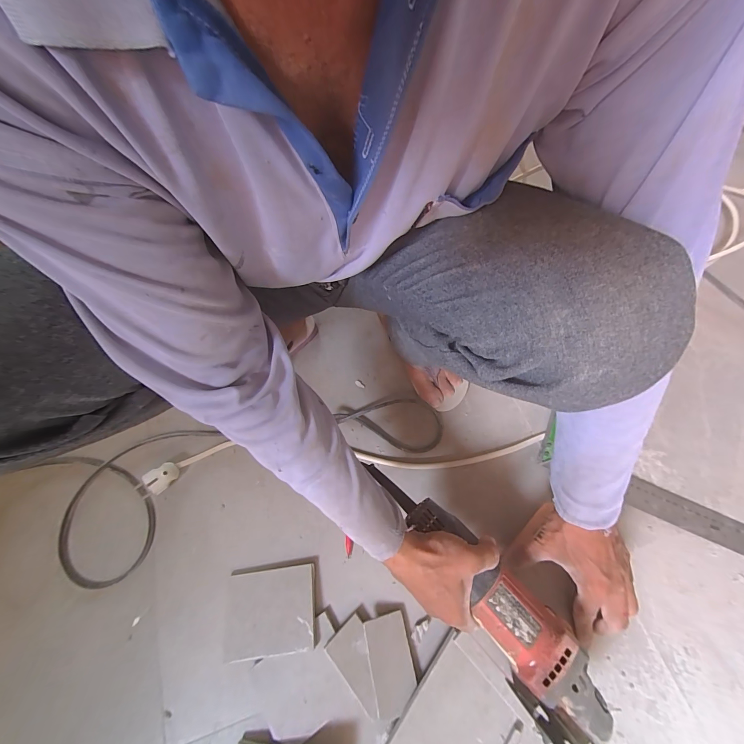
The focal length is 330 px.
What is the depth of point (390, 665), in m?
0.390
